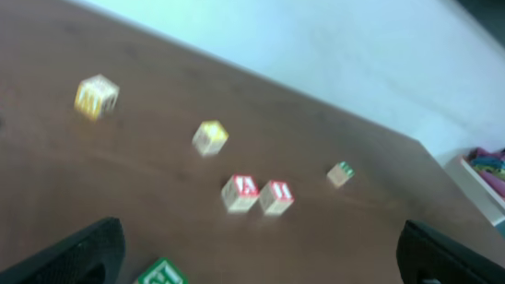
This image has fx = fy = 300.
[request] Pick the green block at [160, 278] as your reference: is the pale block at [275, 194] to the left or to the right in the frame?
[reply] Right.
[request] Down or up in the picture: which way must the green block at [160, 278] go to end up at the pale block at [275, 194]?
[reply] Up.
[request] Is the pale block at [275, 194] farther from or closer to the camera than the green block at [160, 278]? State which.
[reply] Farther.
